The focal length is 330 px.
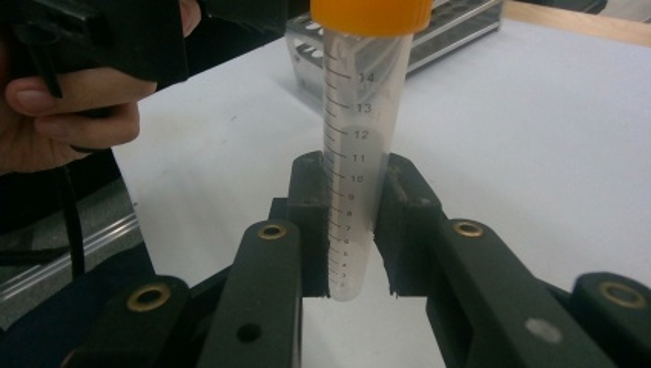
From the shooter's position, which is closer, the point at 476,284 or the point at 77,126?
the point at 476,284

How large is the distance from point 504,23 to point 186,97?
42.1 cm

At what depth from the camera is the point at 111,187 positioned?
128.0 centimetres

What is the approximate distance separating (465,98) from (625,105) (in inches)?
5.02

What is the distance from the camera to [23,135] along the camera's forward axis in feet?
0.575

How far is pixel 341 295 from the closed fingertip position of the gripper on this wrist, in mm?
33

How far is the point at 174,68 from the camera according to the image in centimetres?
12.6

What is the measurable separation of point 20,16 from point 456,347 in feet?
0.618

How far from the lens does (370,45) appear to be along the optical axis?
61 mm

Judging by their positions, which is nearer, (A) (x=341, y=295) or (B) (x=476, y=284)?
(B) (x=476, y=284)

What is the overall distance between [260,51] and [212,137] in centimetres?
20.0

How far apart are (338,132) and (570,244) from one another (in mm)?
207

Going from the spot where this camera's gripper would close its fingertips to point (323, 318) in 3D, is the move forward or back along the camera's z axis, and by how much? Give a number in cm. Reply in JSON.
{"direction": "forward", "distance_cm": 9.1}

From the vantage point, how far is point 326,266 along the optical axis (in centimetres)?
8.2

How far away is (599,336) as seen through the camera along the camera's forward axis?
0.179ft

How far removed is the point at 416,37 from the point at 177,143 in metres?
0.282

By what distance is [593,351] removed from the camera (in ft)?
0.148

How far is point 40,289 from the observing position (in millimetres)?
1056

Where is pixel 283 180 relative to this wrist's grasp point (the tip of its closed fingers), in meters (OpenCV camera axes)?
(-0.045, -0.012, 0.182)

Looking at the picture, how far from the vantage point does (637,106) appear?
0.280 m

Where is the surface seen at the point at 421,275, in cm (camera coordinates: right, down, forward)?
(2.4, 2.3, 8.3)

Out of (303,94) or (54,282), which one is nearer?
(303,94)

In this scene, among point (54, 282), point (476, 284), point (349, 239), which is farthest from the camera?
point (54, 282)

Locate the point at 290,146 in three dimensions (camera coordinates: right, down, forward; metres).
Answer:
(-0.032, -0.038, 0.325)

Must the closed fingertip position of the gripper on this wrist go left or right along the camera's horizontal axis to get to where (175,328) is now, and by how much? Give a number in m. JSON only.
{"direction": "left", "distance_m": 0.033}

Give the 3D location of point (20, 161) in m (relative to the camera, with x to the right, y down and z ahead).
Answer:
(-0.166, -0.013, 0.181)

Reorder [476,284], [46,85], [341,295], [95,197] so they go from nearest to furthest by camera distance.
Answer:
[476,284] < [341,295] < [46,85] < [95,197]
